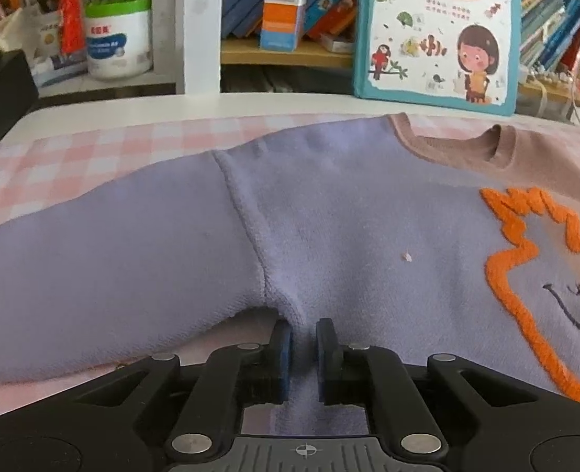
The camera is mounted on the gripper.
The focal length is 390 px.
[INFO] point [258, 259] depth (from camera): 17 centimeters
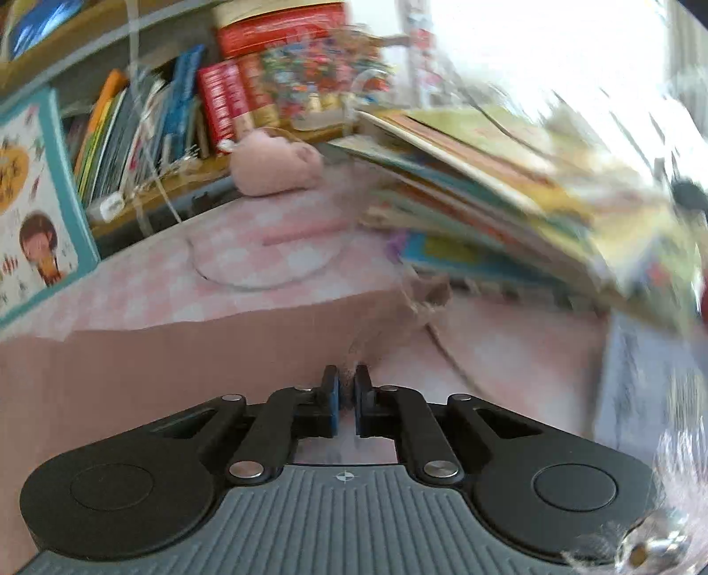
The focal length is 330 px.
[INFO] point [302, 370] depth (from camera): 16 centimeters
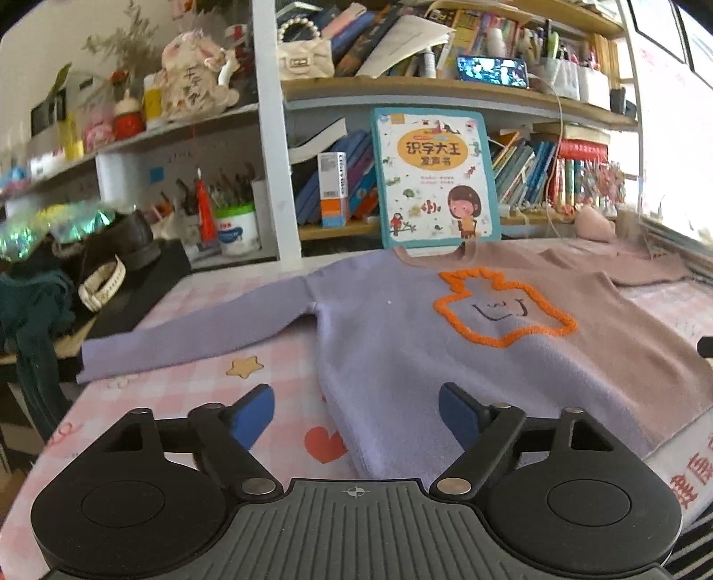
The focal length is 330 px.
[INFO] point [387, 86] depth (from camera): 52 centimeters
